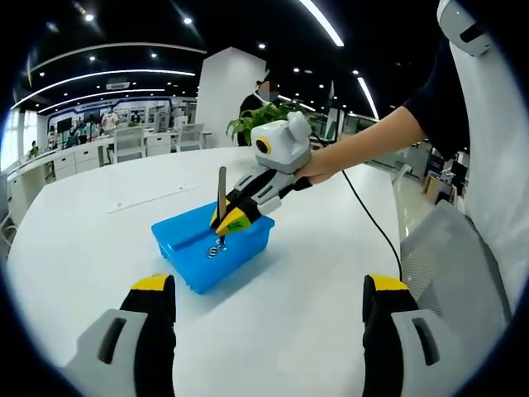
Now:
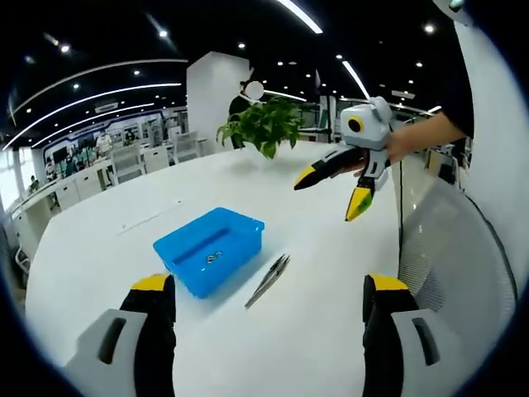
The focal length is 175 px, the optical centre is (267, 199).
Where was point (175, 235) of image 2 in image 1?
[178, 220]
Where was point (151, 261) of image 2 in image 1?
[147, 244]
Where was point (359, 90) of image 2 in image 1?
[369, 108]
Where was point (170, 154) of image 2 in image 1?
[173, 142]
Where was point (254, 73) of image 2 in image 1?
[268, 75]
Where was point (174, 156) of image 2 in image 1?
[177, 145]
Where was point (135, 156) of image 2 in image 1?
[137, 139]
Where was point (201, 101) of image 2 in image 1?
[212, 94]
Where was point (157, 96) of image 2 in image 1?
[169, 83]
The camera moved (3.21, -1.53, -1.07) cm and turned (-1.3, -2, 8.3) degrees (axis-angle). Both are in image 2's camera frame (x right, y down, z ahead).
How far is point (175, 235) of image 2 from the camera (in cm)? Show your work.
Same point in image 1: (178, 220)
Lens distortion: too large to triangulate
Estimated depth ≈ 27.6 cm
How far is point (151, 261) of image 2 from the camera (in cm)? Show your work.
Same point in image 1: (147, 244)
Lens distortion: too large to triangulate
Estimated depth ≈ 26.7 cm
